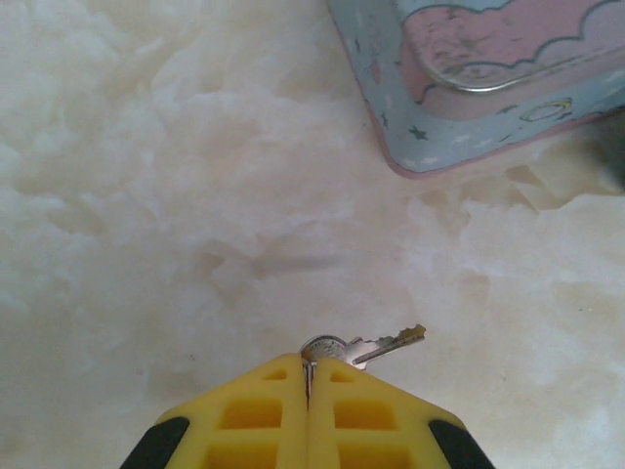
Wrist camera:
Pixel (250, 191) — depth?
166 mm.

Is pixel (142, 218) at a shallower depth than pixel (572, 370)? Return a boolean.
False

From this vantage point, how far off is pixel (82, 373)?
160 mm.

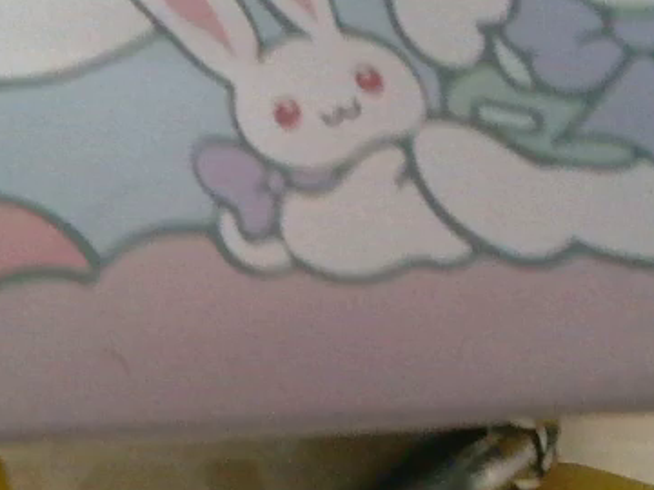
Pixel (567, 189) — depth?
52 mm.

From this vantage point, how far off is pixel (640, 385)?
49 mm.

